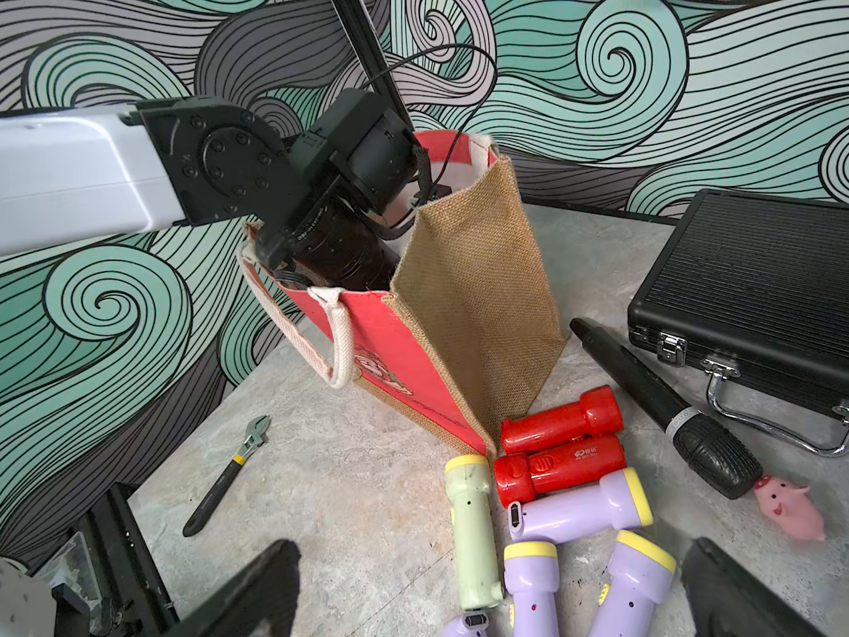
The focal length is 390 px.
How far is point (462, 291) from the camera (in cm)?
35.7
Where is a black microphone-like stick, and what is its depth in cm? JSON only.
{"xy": [665, 405], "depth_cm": 36.2}
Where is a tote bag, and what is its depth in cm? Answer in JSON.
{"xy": [458, 309], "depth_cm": 35.5}
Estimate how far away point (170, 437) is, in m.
0.62
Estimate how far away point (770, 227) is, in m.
0.41
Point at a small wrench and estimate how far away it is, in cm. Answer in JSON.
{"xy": [224, 478], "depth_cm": 50.8}
